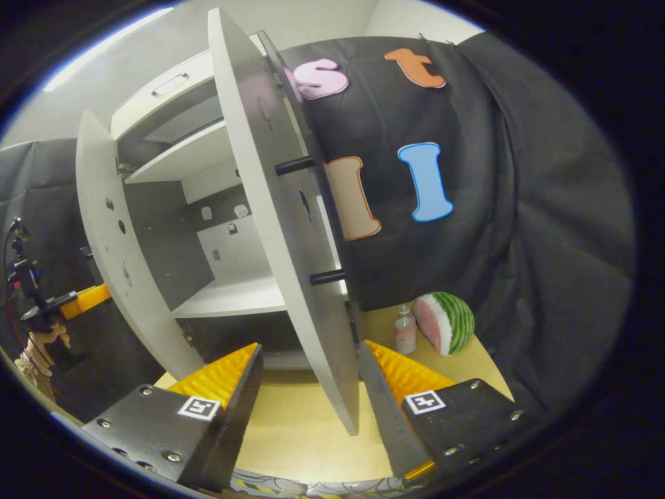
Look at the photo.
Input: How far do you reckon the cut watermelon at column 447, row 322 is from the spot at pixel column 204, row 205 in metres? Roughly is fine. Reply in plain English.
Output: Around 0.72 m.
Input: How far do you reckon the spot at pixel column 204, row 287 is from the shoe cabinet at column 222, row 235 in metres? Roughly is fine. Reply in plain English.
Output: Around 0.18 m.
Input: How far do you reckon the spot at pixel column 435, row 235 is from the small bottle at column 405, row 331 in metres? Roughly is fine. Reply in plain English.
Output: Around 0.31 m.
Input: How far do you reckon the spot at pixel column 483, row 263 is from the spot at pixel column 373, row 101 in metres? Roughly is fine. Reply in plain English.
Output: Around 0.64 m.
Input: How far do you reckon the spot at pixel column 351, row 228 is from the spot at pixel column 404, row 308 in metres? Roughly is fine. Reply in plain English.
Output: Around 0.28 m.
Input: How far off is the cut watermelon at column 447, row 322 from whoever took this picture in metres? Roughly is fine. Reply in plain English.
Output: That's 0.44 m.
Input: From where the camera stands, is the shoe cabinet at column 222, row 235 or the small bottle at column 405, row 331 closer? Reply in plain English.
Output: Going with the small bottle.
Input: Distance from camera: which is greater, the spot at pixel column 404, row 308 or the spot at pixel column 435, row 235? Reply in plain English.
Output: The spot at pixel column 435, row 235 is the more distant one.
